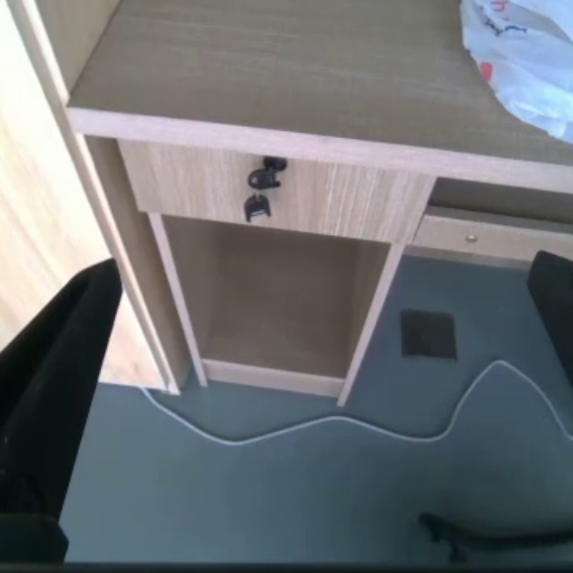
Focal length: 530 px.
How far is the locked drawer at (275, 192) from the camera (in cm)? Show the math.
Physical size ~ 28.0 cm
Endpoints: (128, 175), (423, 210)
Apparent size = sqrt((423 - 128)**2 + (210 - 175)**2) = 297 px
Depth = focal length * physical size / apparent size = 530 * 28.0 / 297 = 50.0 cm
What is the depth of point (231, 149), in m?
0.436
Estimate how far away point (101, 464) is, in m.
0.959
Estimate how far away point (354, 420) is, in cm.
100.7
